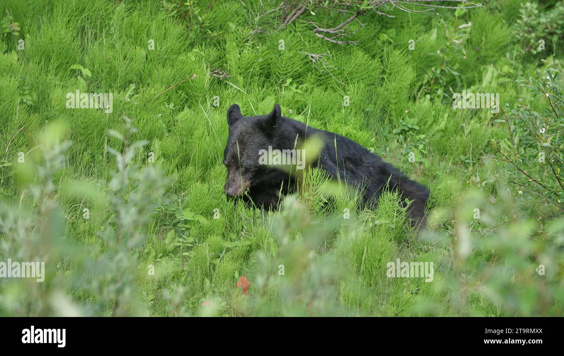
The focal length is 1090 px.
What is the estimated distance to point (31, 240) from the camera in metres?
4.52

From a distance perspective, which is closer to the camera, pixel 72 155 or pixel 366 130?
pixel 72 155

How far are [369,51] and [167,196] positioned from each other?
5610 mm

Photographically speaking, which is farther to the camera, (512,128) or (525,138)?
(512,128)

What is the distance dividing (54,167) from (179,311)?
8.03ft

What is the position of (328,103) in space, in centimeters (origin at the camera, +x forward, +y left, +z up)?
(1336, -57, 92)

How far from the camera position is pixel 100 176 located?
10.7 metres

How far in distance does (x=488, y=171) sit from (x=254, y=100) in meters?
3.19

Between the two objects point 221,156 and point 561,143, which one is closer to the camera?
point 561,143

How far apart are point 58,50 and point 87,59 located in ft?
1.19

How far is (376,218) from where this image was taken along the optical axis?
973 cm

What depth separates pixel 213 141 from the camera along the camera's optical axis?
37.6ft

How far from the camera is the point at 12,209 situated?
3928 mm

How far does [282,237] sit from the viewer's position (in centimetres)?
491

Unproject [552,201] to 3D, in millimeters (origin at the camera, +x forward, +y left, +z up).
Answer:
(9156, -2285, -199)

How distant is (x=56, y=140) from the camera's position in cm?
424

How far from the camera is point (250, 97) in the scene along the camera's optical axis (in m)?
13.0

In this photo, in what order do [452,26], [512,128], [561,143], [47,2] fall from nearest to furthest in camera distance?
1. [561,143]
2. [512,128]
3. [47,2]
4. [452,26]

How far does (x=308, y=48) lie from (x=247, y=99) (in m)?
1.65

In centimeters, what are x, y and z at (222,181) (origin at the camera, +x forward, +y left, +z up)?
(1070, 58, -4)

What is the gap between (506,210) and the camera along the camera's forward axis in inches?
413

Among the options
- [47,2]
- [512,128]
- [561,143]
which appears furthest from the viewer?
[47,2]

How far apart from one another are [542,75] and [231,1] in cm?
443
